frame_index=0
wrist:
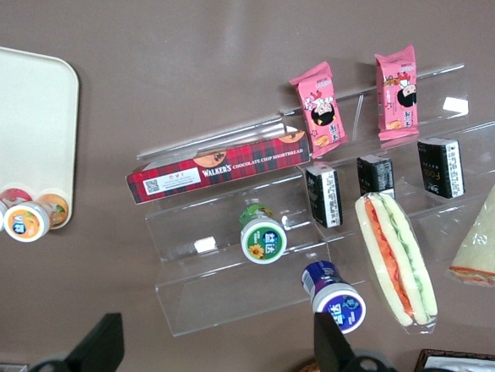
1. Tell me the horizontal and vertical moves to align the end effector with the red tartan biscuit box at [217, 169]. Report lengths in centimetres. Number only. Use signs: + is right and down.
(-2.3, -6.2)
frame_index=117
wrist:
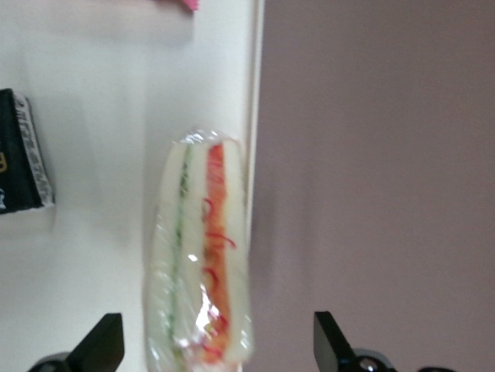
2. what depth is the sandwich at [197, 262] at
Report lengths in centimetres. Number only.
17.2
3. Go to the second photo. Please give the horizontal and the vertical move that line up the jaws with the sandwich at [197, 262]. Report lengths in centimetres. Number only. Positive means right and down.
(-1.4, -2.0)
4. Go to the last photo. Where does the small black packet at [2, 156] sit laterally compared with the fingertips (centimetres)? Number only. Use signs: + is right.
-13.0
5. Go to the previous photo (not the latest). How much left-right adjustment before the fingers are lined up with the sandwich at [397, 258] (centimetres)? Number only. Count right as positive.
17.9
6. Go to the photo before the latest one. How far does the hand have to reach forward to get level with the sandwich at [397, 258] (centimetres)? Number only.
19.9
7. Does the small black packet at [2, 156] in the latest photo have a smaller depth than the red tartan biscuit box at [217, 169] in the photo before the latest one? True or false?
true
